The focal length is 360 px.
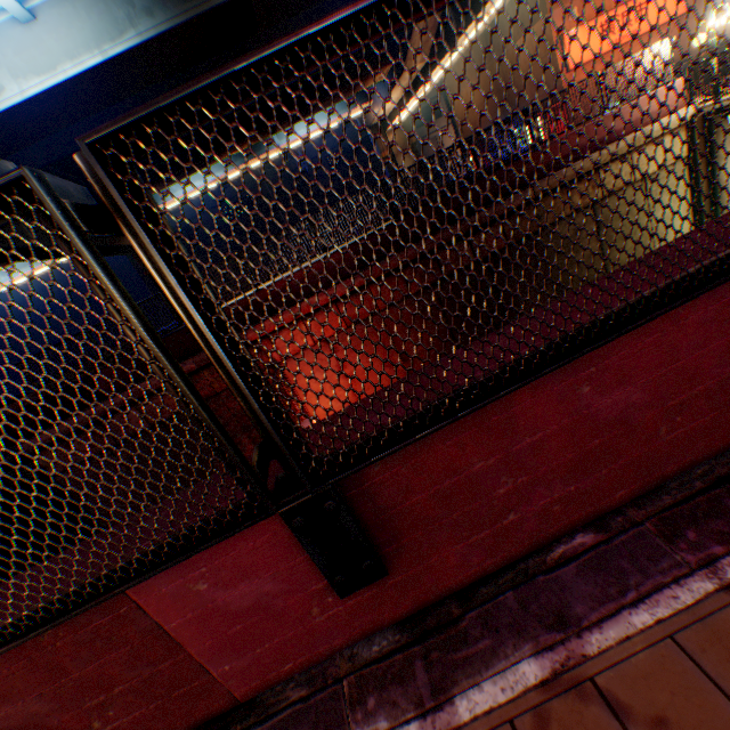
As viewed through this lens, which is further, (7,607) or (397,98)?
(397,98)

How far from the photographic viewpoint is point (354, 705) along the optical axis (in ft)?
5.33

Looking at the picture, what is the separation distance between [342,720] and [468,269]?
1224cm

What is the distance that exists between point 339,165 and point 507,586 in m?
45.4

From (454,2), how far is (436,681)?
2.38 meters

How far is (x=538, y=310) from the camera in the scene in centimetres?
194

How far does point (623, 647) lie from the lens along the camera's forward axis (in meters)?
1.43

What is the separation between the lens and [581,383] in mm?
1588

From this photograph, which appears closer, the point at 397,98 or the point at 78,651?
the point at 78,651

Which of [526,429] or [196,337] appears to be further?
[526,429]

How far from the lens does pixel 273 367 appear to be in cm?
1218

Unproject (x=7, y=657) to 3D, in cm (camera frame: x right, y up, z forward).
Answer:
(-148, -121, 151)

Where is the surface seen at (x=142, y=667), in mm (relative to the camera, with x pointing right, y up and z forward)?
(-1010, -1372, 1653)

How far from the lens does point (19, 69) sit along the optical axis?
9148mm

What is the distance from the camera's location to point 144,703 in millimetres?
1722

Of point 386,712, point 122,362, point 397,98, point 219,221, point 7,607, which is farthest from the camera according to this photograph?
point 219,221

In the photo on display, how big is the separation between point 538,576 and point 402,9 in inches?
86.5

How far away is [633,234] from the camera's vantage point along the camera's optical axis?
510 inches

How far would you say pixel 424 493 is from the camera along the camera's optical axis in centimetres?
162

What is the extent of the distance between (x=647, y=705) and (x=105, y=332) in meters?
2.15

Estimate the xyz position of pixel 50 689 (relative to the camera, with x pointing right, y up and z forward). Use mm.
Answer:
(-1380, -1425, 1603)

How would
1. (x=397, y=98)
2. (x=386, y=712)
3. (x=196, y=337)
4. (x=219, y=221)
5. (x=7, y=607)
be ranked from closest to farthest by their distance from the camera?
(x=196, y=337) → (x=386, y=712) → (x=7, y=607) → (x=397, y=98) → (x=219, y=221)

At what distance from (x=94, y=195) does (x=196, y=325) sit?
24629 millimetres
